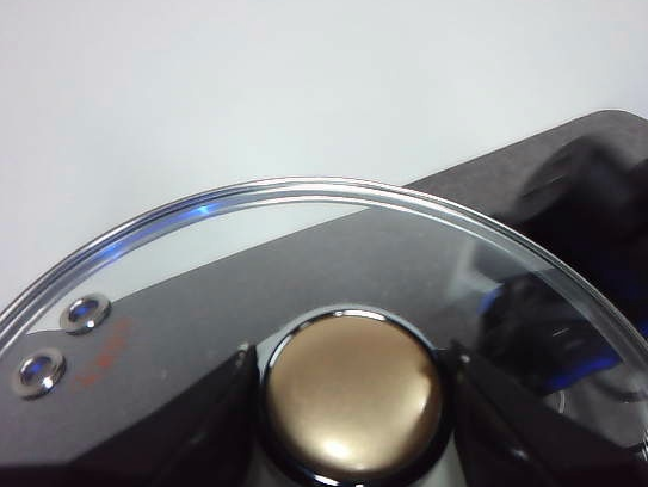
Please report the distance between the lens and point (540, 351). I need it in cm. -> 19.0 cm.
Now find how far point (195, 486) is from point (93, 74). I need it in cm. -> About 70.3 cm, straight-line.
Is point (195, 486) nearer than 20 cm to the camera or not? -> yes
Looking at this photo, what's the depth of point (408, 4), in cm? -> Maybe 81.4 cm.
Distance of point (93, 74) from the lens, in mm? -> 690 mm.
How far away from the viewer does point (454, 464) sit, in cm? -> 11.5 cm or so.
